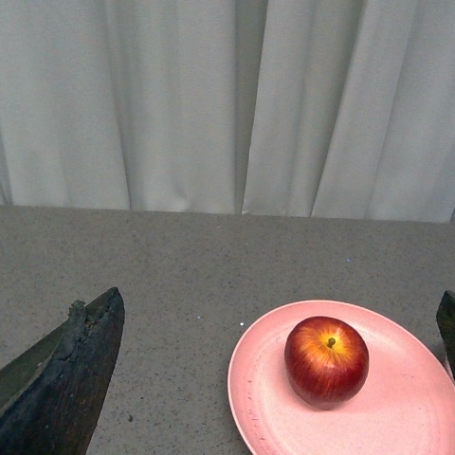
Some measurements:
Trimming one side off the image so that the apple stays in, which side goes, the right or left?

Left

Suppose the image were accidentally flipped top-to-bottom. On which side of centre would the apple then be, right or left?

Right

